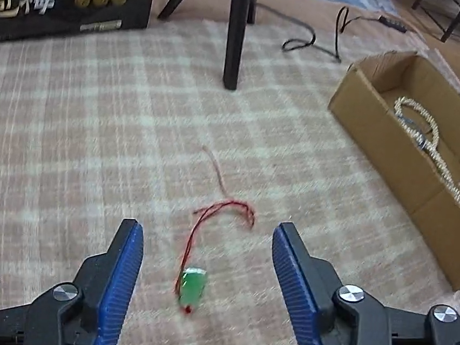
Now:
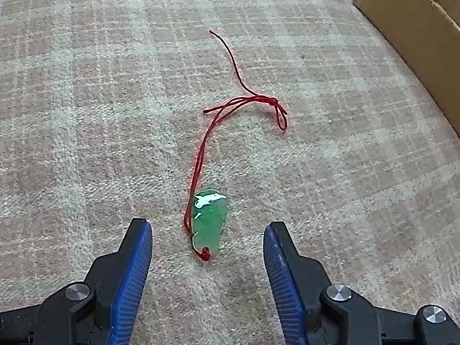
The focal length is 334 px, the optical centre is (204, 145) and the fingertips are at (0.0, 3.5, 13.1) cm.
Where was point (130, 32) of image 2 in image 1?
[143, 146]
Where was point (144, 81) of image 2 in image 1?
[153, 187]
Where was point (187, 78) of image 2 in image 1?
[183, 185]
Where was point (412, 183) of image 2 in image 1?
[357, 263]
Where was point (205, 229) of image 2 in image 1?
[189, 292]
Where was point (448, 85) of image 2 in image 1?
[404, 176]
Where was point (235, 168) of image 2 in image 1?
[213, 252]
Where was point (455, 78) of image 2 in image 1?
[407, 173]
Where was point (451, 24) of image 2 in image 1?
[402, 128]
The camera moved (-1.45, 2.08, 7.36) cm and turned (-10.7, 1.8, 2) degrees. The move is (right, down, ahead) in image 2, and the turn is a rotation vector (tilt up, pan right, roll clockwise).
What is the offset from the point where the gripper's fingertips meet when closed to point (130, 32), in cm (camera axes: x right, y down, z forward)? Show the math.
Same point in image 1: (143, 146)
Lens distortion: too large to triangulate
Depth by eye ~ 18.8 cm
Right of the camera ~ -4.4 cm
Down from the camera ~ -6.8 cm
From the fingertips = (right, down, depth) - fingertips = (-4.4, -6.8, 18.8) - (0.0, 3.5, 13.1) = (-4.4, -10.3, 5.7) cm
Between the fingers? no
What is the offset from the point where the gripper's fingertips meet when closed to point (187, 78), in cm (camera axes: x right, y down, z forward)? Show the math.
Same point in image 1: (183, 185)
Lens distortion: small
Without the rotation = (183, 185) rotated by (10.7, -1.8, -2) degrees = (173, 123)
Shift in y = 123 - 78 = 45 px
Pixels from centre = 123 - 145 = -22 px
Depth = (focal length * move down - pixels from centre * move ahead) / shift = (334 * 2.08 - (-22) * 7.36) / 45 = (694.72 - (-161.92)) / 45 = 856.64 / 45 = 19.0 cm
Right of the camera = (x - centre x) * depth / focal length = (187 - 204) * 19.0 / 334 = -1.0 cm
Down from the camera = (y - centre y) * depth / focal length = (78 - 145) * 19.0 / 334 = -3.8 cm
From the fingertips = (right, down, depth) - fingertips = (-1.0, -3.8, 19.0) - (0.0, 3.5, 13.1) = (-1.0, -7.3, 5.9) cm
Between the fingers? no
